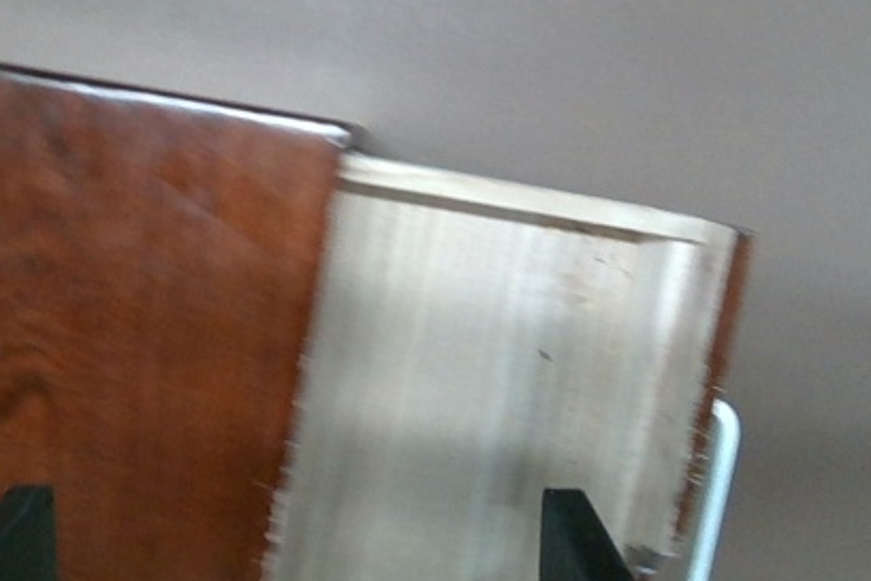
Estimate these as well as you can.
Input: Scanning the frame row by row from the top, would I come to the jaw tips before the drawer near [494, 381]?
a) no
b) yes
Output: a
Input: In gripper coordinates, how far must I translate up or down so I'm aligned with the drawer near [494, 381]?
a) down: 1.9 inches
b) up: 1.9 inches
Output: a
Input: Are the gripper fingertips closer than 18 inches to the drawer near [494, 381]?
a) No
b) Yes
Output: b
